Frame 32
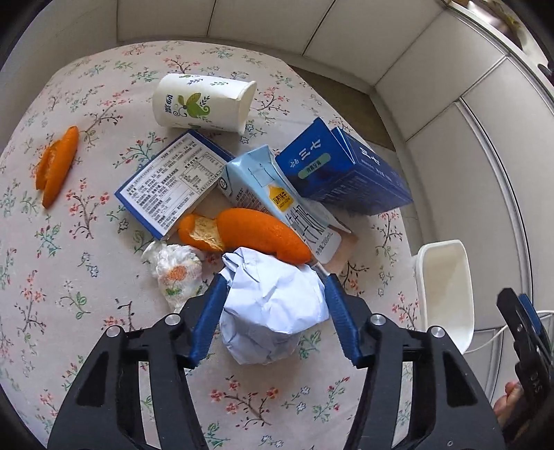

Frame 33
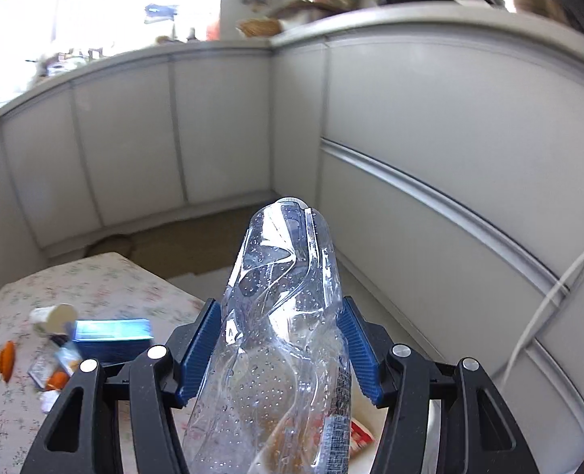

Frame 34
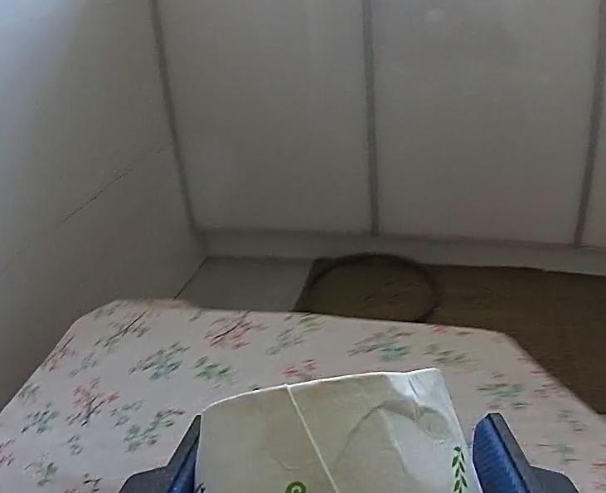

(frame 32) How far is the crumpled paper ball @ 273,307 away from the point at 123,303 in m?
About 0.12m

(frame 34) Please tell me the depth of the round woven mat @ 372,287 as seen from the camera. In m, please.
About 0.99m

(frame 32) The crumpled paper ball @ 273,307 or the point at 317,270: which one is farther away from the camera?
The point at 317,270

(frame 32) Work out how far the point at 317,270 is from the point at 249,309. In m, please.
About 0.07m

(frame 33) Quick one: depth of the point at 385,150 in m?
About 0.51m

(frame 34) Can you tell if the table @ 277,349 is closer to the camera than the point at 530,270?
Yep

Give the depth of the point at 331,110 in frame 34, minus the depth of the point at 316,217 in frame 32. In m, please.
0.73m

